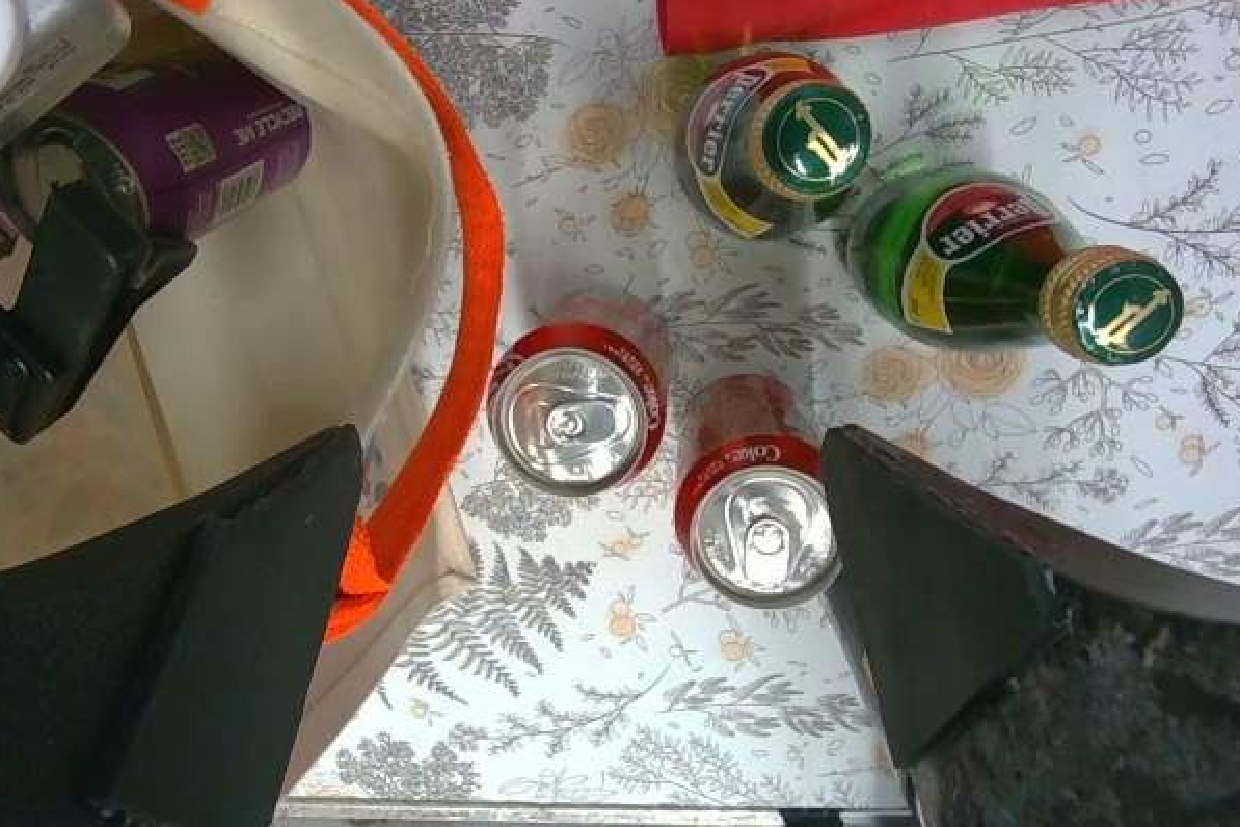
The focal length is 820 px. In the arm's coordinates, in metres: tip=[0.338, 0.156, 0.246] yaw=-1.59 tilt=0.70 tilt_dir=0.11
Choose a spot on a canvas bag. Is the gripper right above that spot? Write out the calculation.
Canvas bag: at (281, 339)
Where the gripper would land: (650, 287)
Offset right in the picture ~ -0.184 m
Offset up in the picture ~ -0.028 m
Picture right, in the arm's axes = (cos(yaw), sin(yaw)) = (cos(-1.59), sin(-1.59)) = (-0.019, -1.000)
Picture up, in the arm's axes = (-sin(yaw), cos(yaw)) = (1.000, -0.019)
Move = offset right * picture right + offset up * picture up = -0.184 * (-0.019, -1.000) + (-0.028) * (1.000, -0.019) = (-0.025, 0.185) m
Target = tip + move = (0.338, 0.156) + (-0.025, 0.185) = (0.313, 0.341) m
Length of the move = sqrt((-0.025)**2 + 0.185**2) = 0.187 m
Lined up (within 0.02 m)? 0.187 >= 0.02, so no
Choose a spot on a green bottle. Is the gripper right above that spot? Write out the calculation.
Green bottle: at (964, 256)
Where the gripper would land: (650, 287)
Offset right in the picture ~ 0.100 m
Offset up in the picture ~ 0.025 m
Picture right, in the arm's axes = (cos(yaw), sin(yaw)) = (cos(-1.59), sin(-1.59)) = (-0.019, -1.000)
Picture up, in the arm's axes = (-sin(yaw), cos(yaw)) = (1.000, -0.019)
Move = offset right * picture right + offset up * picture up = 0.100 * (-0.019, -1.000) + 0.025 * (1.000, -0.019) = (0.023, -0.100) m
Target = tip + move = (0.338, 0.156) + (0.023, -0.100) = (0.361, 0.056) m
Length of the move = sqrt(0.023**2 + (-0.100)**2) = 0.103 m
Lined up (within 0.02 m)? 0.103 >= 0.02, so no
